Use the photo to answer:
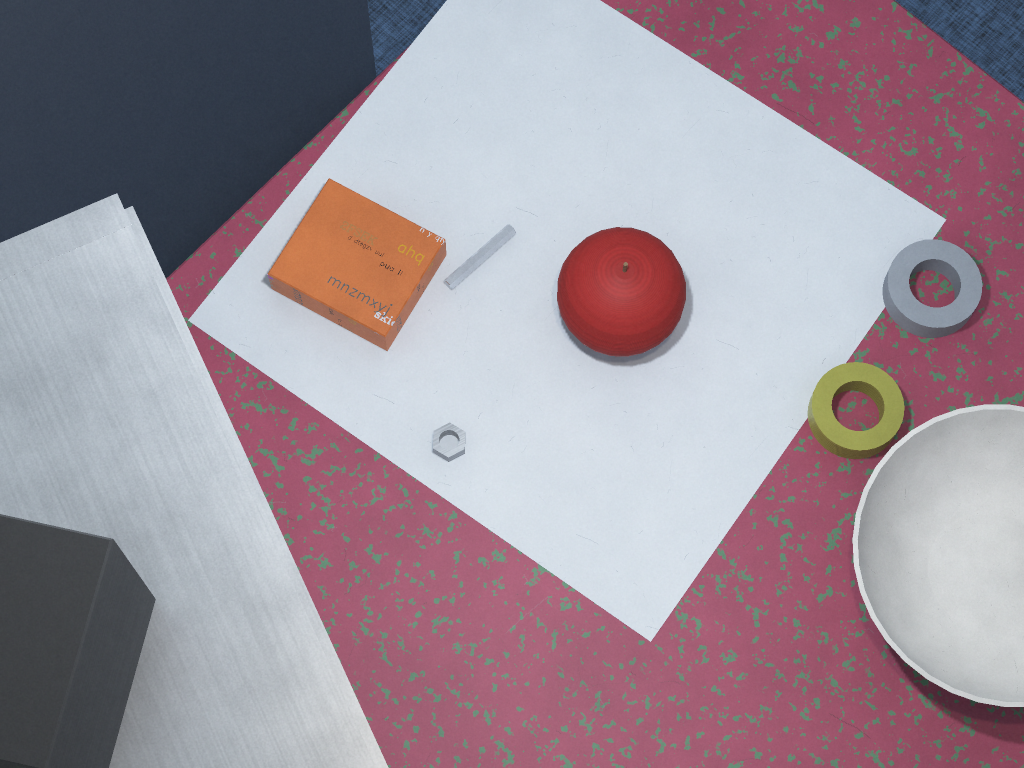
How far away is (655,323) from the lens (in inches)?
49.88

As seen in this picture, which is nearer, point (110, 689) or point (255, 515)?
point (110, 689)

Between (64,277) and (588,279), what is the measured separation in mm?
485

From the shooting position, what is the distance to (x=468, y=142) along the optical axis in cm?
136.4

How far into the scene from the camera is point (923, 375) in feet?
4.32

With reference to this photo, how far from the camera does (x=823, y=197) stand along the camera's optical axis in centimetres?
135.4

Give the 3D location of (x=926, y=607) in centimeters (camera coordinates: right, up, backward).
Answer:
(24.6, -13.3, -126.7)

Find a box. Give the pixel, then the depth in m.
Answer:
(357, 264), 1.308 m

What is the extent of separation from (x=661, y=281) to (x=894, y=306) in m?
0.16

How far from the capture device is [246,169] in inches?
88.29

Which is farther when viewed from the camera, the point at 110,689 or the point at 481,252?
the point at 481,252

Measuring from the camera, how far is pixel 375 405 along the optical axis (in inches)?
51.54

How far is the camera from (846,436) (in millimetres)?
1285

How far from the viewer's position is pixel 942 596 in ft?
4.17

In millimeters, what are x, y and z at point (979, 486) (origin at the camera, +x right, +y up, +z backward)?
(282, -62, -1288)

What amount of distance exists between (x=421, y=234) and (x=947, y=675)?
16.17 inches

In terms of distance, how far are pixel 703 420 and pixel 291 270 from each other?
26.8cm
